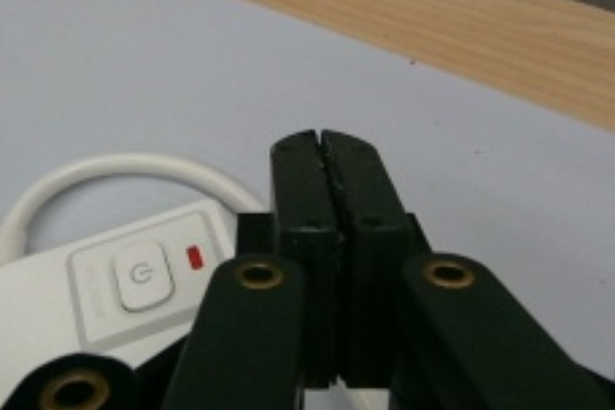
If this photo were rotated 360 degrees, which side would the power strip be on, right or left? left
If the robot shifts sideways to the camera's left, does it go toward or away from the switch? toward
